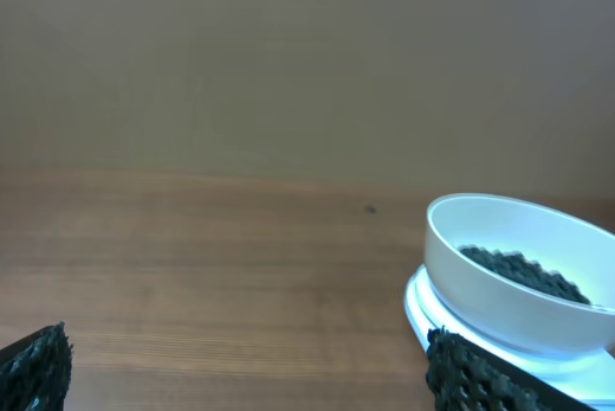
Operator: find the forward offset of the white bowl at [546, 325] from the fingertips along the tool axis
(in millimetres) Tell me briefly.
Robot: Roughly 125mm ahead of the tips.
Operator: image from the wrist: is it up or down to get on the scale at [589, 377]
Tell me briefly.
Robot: Down, in its own frame.
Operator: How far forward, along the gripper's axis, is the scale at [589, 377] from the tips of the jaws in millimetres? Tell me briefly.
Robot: Estimated 136mm.
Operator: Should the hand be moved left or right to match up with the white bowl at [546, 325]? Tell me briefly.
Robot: Right.
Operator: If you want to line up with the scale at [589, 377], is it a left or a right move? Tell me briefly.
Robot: Hmm, right.
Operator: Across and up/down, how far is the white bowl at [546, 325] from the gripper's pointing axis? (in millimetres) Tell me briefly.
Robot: Shift 194mm to the right and 105mm down.
